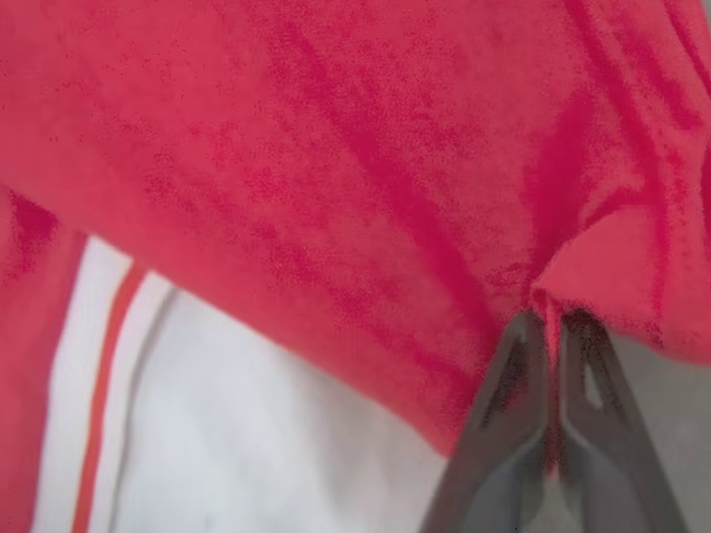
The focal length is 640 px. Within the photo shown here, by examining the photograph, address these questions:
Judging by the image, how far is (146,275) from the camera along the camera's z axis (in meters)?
0.132

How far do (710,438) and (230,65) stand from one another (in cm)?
11.2

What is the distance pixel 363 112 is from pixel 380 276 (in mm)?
28

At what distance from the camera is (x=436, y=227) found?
11.2cm

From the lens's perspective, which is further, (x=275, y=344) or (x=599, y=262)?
(x=275, y=344)

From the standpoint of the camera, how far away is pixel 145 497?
0.469 feet

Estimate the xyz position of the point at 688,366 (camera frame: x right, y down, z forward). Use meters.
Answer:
(0.062, 0.020, 0.114)

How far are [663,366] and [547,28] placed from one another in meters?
0.067

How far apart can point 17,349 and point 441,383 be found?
8.2 centimetres

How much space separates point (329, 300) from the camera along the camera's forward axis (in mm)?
120

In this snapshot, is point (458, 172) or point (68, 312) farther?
point (68, 312)

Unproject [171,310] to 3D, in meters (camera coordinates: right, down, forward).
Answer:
(-0.032, 0.008, 0.134)

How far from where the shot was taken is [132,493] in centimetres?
14.4

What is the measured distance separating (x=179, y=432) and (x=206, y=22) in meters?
0.076

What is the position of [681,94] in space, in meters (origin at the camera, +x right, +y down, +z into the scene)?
(0.050, -0.027, 0.091)

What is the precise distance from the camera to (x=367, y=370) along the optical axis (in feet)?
0.392

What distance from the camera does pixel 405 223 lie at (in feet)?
0.372

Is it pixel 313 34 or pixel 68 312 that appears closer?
pixel 313 34

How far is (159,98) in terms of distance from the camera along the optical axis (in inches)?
4.79

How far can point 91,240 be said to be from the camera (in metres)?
0.134

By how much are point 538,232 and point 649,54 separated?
1.36 inches
